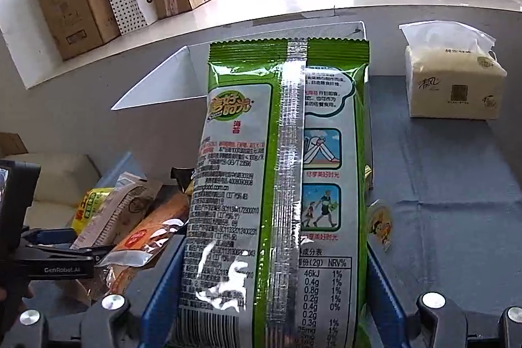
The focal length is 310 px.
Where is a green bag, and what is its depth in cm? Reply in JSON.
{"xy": [272, 299], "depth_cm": 8.9}
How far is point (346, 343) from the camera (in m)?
0.08
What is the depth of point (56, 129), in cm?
79.4
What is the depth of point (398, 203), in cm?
28.3
